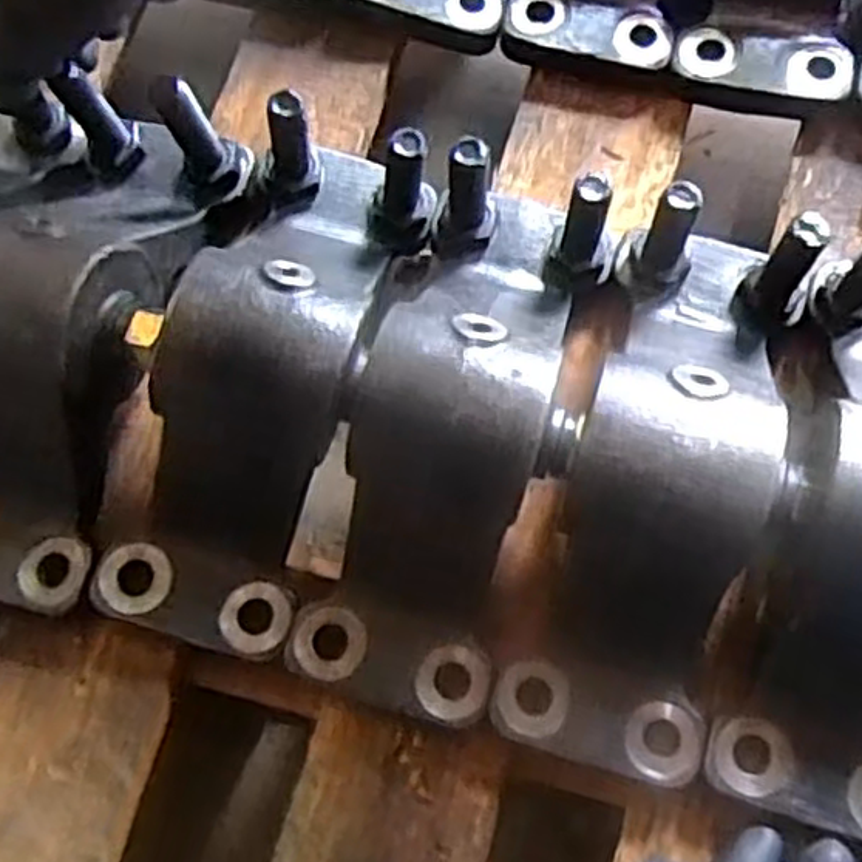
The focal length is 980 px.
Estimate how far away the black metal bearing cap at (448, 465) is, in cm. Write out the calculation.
Edge pixels: (483, 141), (354, 692)
True size ≈ 22.2 cm
Size in pixels = √((483 − 354)² + (692 − 141)²) = 566 px
Depth = focal length × true size / size in pixels = 980 × 22.2 / 566 = 38.4 cm
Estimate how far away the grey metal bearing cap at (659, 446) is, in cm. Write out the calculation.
Edge pixels: (697, 187), (568, 753)
True size ≈ 22.3 cm
Size in pixels = √((697 − 568)² + (753 − 187)²) = 581 px
Depth = focal length × true size / size in pixels = 980 × 22.3 / 581 = 37.6 cm
